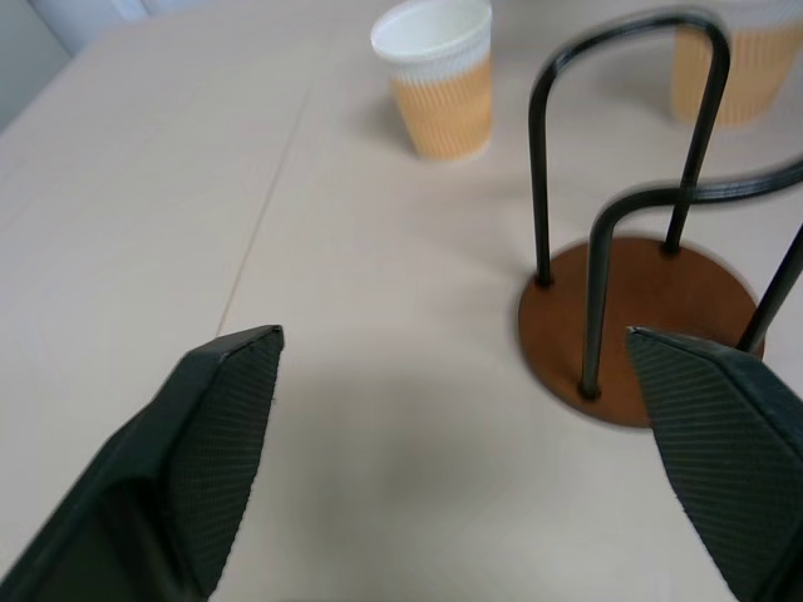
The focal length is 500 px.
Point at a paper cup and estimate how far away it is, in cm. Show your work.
Location: (442, 122)
Edges: (390, 79), (491, 79)
Apparent span = 491 - 390 = 101 px
Actual span ≈ 6.2 cm
Depth = focal length * actual span / apparent span = 500 * 6.2 / 101 = 30.7 cm
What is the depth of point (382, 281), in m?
0.294
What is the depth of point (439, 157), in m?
0.343
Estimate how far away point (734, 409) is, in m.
0.069
